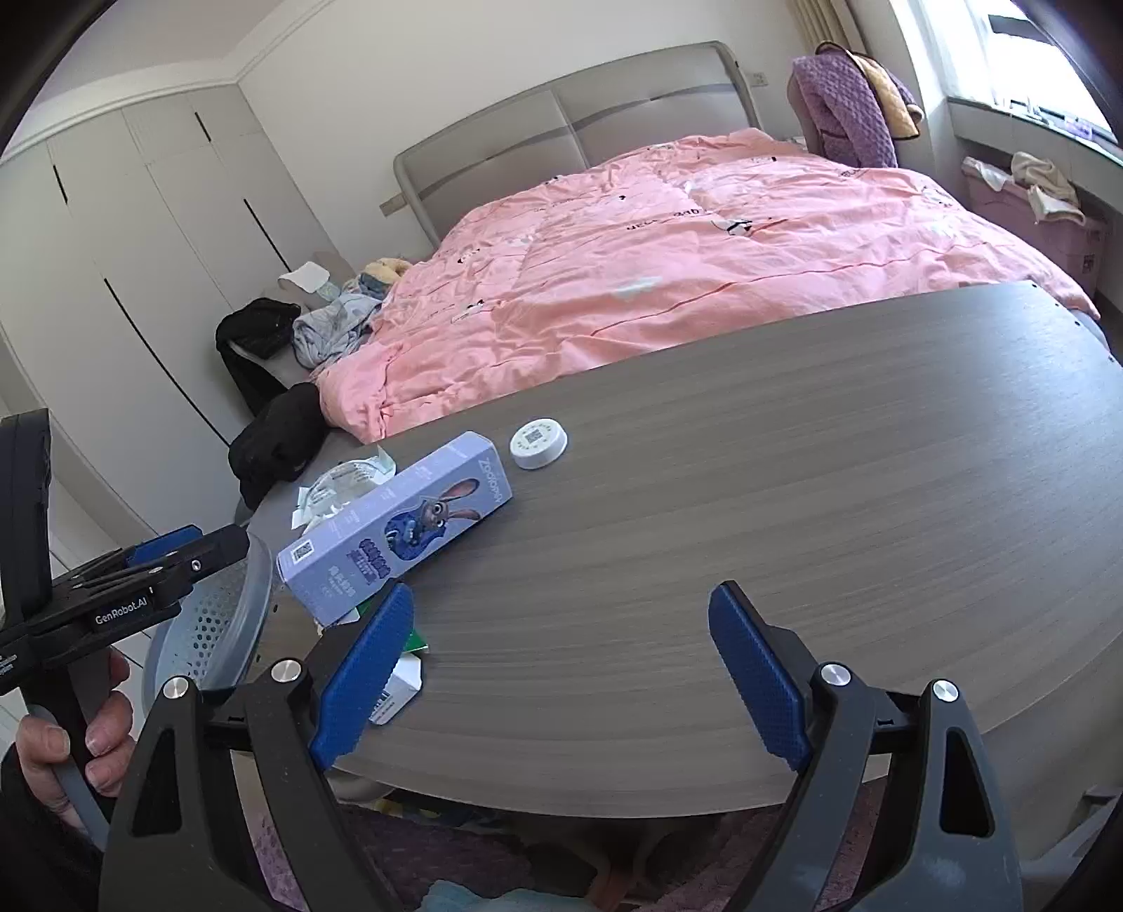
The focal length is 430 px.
Find a purple box and give the pixel. (Use "n/a" if it's out of view.)
=> x=399, y=527
Locate the white round cap and estimate the distance from the camera (cm). (Use "n/a" if it's out of view.)
=> x=538, y=441, 29 cm
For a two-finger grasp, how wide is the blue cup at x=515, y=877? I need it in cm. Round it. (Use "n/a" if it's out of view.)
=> n/a
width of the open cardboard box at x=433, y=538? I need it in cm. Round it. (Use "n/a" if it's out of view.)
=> n/a
